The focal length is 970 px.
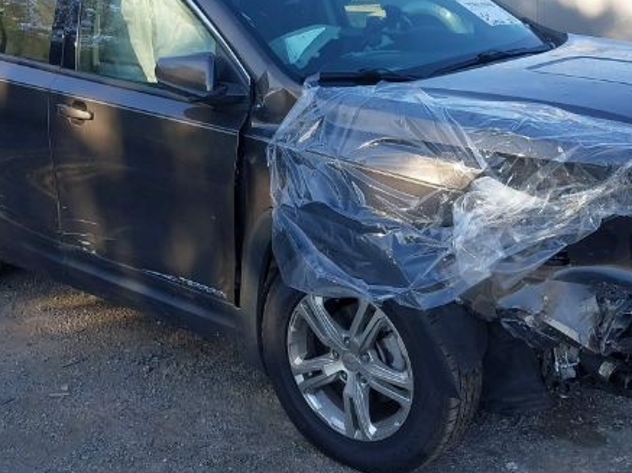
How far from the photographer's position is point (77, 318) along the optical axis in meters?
4.99

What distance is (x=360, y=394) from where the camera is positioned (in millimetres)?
3389

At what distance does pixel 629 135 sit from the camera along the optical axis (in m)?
2.89

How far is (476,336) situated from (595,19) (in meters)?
6.74

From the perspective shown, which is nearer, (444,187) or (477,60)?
(444,187)

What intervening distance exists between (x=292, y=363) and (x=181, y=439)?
618mm

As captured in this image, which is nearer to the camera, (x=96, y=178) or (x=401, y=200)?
(x=401, y=200)

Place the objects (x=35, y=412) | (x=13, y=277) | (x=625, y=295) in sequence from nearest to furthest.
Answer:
(x=625, y=295), (x=35, y=412), (x=13, y=277)

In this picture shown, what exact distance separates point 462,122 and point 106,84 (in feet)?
5.67

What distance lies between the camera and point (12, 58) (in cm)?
457

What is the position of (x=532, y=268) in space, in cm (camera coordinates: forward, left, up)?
(281, -63, -9)

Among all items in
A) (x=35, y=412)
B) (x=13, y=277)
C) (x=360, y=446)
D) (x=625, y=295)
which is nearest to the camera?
(x=625, y=295)

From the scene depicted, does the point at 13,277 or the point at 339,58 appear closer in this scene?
the point at 339,58

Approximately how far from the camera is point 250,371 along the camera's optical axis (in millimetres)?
4317

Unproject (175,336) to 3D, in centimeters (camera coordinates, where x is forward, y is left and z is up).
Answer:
(471, 67, -48)

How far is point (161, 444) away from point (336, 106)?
4.90ft

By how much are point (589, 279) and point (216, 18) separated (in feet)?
5.77

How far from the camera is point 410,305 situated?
9.83 ft

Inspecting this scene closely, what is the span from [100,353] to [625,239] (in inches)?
104

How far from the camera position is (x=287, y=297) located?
3421 millimetres

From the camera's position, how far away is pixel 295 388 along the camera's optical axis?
3.53m

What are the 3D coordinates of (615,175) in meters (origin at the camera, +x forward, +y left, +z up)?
(2.78, -0.86, 0.18)

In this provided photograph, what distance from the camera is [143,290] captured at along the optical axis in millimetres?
4073
